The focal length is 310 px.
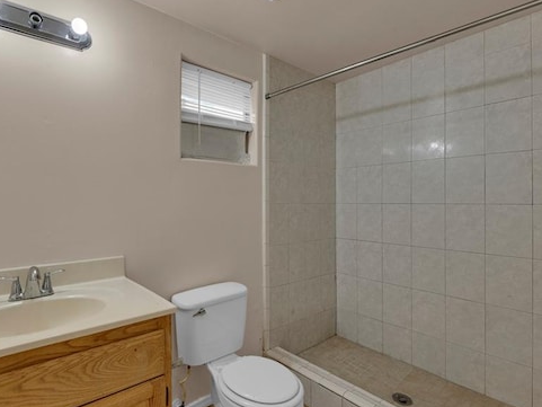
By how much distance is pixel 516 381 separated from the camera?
76.3 inches

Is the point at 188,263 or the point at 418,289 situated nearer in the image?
the point at 188,263

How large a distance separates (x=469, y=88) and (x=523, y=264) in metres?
1.10

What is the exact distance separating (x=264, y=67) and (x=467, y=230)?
1704mm

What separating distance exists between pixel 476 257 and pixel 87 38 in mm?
2469

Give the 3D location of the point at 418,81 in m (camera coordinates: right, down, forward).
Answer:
(1.02, -0.86, 2.30)

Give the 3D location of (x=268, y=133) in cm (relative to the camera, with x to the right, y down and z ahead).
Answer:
(-3, -49, 216)

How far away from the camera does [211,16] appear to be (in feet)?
5.48

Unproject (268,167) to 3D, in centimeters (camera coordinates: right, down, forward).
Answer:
(-3, -25, 215)

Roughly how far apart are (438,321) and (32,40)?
9.12 feet

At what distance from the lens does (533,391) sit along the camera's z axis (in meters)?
1.89

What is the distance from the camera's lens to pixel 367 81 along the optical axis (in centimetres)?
256

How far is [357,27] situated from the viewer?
1903 mm

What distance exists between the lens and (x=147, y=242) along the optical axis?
1549 mm

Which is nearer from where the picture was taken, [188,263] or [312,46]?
[188,263]

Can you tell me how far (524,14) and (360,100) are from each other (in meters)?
1.02

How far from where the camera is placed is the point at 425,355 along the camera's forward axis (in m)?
2.27

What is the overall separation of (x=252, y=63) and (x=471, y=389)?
8.21 feet

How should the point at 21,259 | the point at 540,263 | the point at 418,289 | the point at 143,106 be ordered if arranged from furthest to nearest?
the point at 418,289
the point at 540,263
the point at 143,106
the point at 21,259

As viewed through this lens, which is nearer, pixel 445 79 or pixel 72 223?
pixel 72 223

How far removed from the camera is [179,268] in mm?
1688

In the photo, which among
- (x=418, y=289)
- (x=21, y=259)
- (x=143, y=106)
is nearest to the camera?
(x=21, y=259)

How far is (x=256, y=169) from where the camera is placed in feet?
6.85
